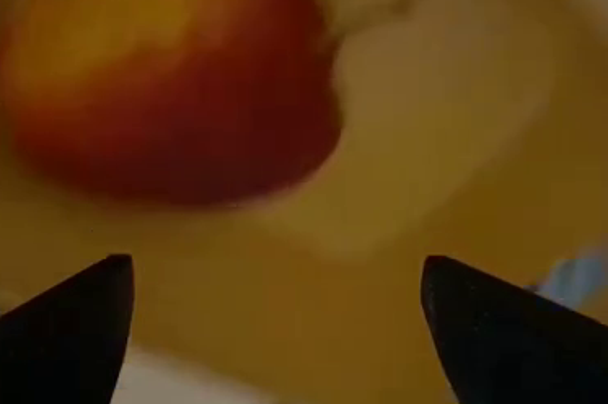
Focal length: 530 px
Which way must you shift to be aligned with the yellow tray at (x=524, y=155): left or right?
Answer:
right
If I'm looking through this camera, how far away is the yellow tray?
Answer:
approximately 18.7 cm
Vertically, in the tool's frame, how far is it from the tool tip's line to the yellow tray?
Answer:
up 0.4 cm
